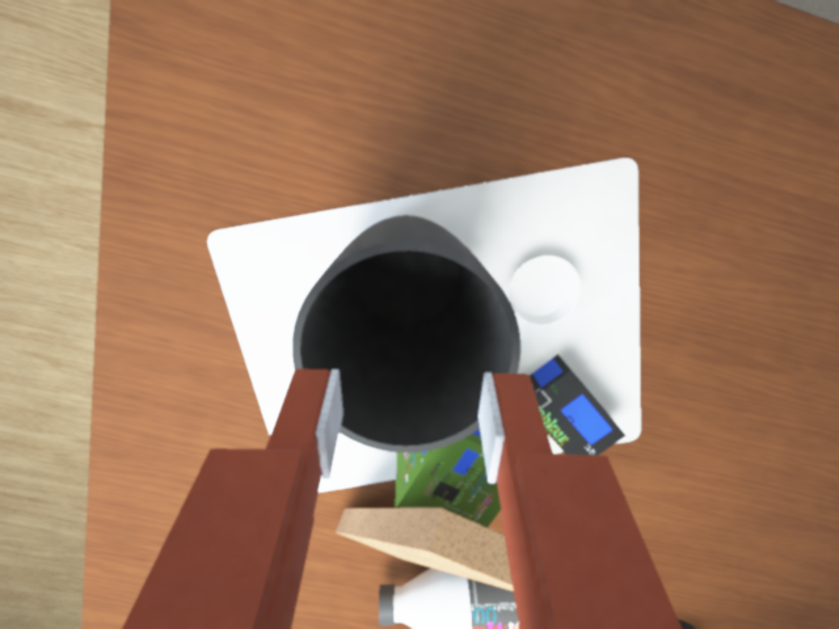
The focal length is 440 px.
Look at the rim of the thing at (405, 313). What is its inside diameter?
3.3 inches.

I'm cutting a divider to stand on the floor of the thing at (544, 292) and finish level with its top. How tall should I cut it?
0.4 inches.

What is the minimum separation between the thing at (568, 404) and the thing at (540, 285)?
1.2 inches.

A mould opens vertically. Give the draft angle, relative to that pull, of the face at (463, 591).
27 deg.

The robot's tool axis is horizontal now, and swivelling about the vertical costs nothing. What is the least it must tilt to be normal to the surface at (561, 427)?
90 deg.

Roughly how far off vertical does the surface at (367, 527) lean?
0 deg.

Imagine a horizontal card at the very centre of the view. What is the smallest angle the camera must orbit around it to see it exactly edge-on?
72 deg.

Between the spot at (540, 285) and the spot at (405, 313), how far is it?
4.0 inches.

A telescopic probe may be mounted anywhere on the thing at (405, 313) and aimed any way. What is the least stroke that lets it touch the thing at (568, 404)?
3.3 inches.

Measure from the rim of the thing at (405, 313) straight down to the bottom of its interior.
5.7 inches.

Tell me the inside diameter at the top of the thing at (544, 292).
2.0 inches.

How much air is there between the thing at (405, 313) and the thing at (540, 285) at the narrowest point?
1.3 inches.

